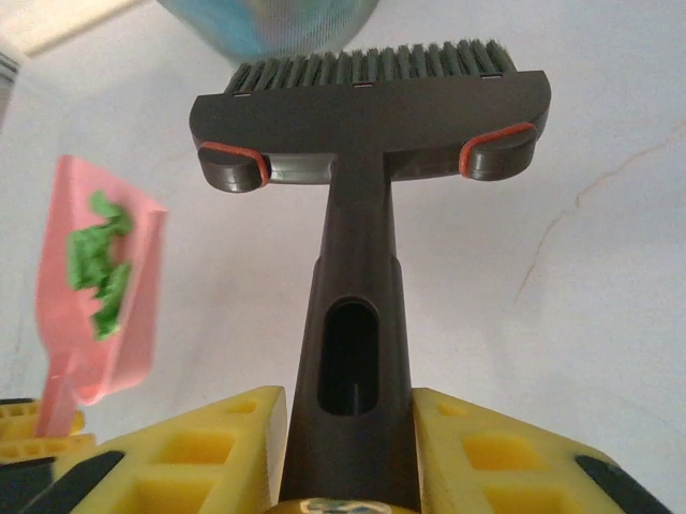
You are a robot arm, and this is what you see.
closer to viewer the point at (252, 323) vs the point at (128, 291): The point at (128, 291).
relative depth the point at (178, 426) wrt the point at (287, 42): -33 cm.
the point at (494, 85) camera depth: 16 cm.
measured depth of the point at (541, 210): 30 cm.
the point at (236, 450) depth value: 7 cm.
